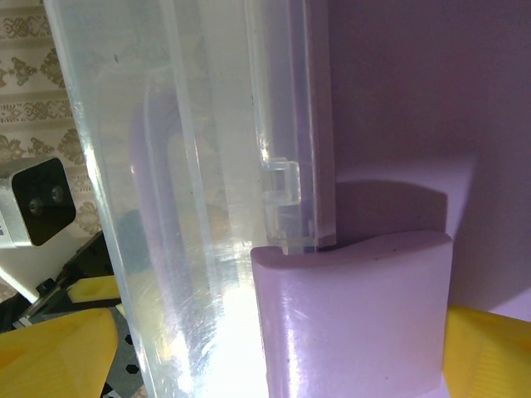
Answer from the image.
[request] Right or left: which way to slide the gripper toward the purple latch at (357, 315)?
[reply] right
